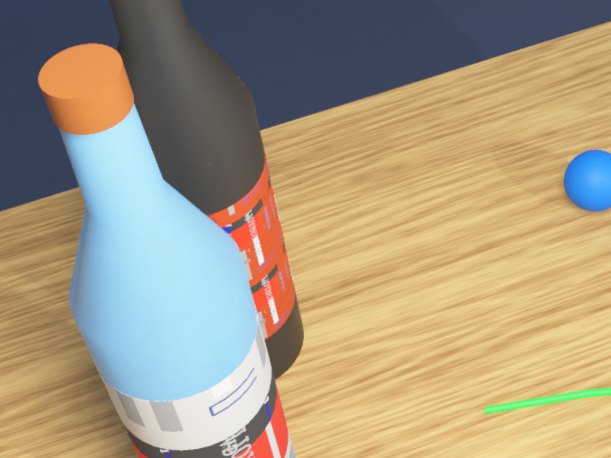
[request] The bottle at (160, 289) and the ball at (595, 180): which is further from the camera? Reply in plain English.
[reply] The ball sits farther back.
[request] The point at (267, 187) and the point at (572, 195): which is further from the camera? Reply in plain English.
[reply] The point at (572, 195) sits farther back.
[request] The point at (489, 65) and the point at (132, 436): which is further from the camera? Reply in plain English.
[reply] The point at (489, 65) sits farther back.
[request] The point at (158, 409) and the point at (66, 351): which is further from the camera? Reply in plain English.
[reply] The point at (66, 351) sits farther back.
